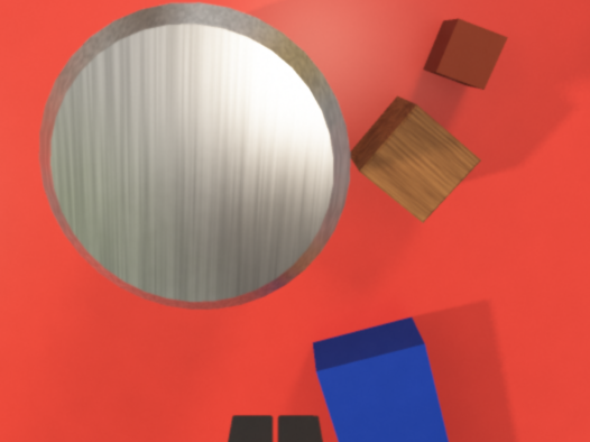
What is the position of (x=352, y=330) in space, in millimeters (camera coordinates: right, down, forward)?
(27, 52, 262)

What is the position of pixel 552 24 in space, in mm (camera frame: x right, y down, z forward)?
(102, -78, 223)

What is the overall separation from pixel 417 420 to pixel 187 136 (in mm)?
192

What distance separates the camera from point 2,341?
25.8cm

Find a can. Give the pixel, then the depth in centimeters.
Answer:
(194, 156), 11.1 centimeters

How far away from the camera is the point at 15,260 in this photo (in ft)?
0.81

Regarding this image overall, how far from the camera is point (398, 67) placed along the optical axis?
226mm

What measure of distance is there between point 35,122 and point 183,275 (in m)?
0.15

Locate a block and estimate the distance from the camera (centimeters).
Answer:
(413,158), 20.2 centimeters

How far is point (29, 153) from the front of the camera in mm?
231

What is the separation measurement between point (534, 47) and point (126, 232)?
18.6 cm

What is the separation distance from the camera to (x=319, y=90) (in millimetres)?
110

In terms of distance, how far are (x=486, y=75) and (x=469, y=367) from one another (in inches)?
5.53

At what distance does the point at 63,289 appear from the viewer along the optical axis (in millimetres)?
251

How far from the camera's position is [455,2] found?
0.718 feet

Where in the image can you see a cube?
(464, 53)

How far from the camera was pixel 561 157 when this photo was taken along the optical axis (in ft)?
0.79
